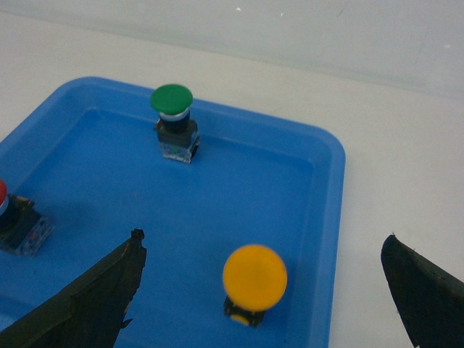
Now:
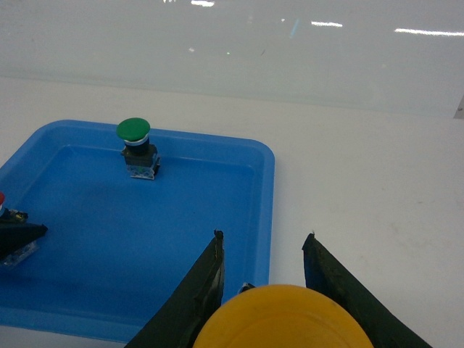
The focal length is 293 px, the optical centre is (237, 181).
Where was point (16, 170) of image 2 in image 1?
[31, 134]
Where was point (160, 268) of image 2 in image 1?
[189, 282]
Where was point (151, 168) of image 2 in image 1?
[188, 149]
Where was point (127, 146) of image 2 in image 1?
[162, 120]
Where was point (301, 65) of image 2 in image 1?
[386, 34]
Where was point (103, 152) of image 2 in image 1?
[133, 121]
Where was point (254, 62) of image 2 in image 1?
[325, 25]
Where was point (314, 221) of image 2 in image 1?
hidden
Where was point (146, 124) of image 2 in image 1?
[189, 95]
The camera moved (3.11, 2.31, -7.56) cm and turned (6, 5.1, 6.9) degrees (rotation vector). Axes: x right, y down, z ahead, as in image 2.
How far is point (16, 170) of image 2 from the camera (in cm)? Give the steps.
Same point in image 1: (31, 134)
Lens distortion: small
Corrected for the turn = (31, 134) rotated by (-6, -5.1, -6.9) degrees = (-12, 191)
Shift in x = -12 − 16 = -28 px
Pixels from centre = -12 − 237 = -249 px
Depth = (focal length × move right − pixels from centre × move ahead) / shift = (293 × 3.11 − (-249) × (-7.56)) / (-28) = (911.23 − 1882.44) / (-28) = -971.21 / (-28) = 34.7 cm
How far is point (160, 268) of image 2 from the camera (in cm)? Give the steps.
Same point in image 1: (189, 282)
Lens distortion: small
Corrected for the turn = (189, 282) rotated by (-6, -5.1, -6.9) degrees = (174, 327)
Shift in y = 327 − 268 = 59 px
Pixels from centre = 327 − 181 = 146 px
Depth = (focal length × move down − pixels from centre × move ahead) / shift = (293 × 2.31 − 146 × (-7.56)) / 59 = (676.83 − (-1103.76)) / 59 = 1780.59 / 59 = 30.2 cm
